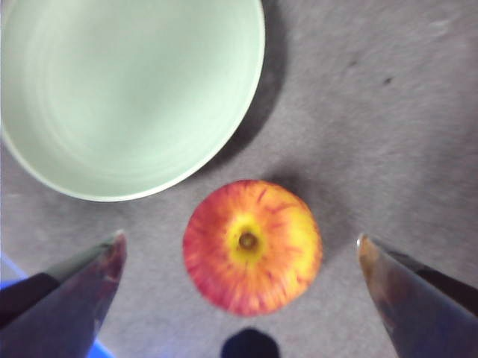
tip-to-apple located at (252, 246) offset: Right by 0.4 centimetres, down by 1.7 centimetres, forward by 2.4 centimetres
